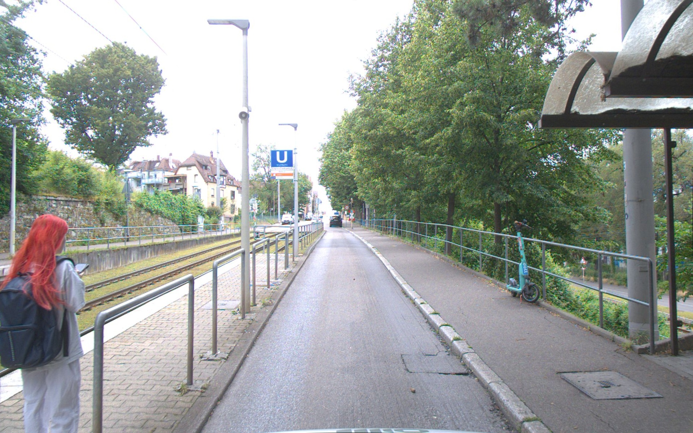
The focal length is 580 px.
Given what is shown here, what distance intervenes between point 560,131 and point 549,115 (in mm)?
231

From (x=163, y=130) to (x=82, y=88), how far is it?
7268 mm

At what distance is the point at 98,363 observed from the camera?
119 inches

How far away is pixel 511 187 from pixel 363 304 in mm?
6391

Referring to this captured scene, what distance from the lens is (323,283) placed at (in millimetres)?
12617

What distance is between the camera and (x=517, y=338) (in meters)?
6.91

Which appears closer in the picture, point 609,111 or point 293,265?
point 609,111

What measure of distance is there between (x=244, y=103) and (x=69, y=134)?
42.4 metres

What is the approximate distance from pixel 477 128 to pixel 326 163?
62.8 metres

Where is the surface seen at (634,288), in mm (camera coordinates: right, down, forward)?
(3786, 961, 7816)

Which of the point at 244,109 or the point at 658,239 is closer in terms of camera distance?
the point at 658,239

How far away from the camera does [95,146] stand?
4532 cm

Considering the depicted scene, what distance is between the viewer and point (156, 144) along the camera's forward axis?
156 ft

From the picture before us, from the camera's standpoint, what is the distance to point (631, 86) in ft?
14.2

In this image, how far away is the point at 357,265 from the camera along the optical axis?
16569 mm

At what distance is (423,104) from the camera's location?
1436 centimetres

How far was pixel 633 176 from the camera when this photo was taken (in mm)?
7913

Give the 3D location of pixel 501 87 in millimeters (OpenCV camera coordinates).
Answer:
(3583, -2859, 13979)

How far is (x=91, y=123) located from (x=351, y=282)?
126 feet

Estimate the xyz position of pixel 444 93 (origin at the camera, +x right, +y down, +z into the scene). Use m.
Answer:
(2.20, -2.71, 13.83)

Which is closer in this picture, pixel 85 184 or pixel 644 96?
pixel 644 96

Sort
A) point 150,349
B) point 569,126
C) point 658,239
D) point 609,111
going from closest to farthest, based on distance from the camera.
point 609,111
point 569,126
point 150,349
point 658,239

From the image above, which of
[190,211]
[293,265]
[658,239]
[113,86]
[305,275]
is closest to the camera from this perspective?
[658,239]
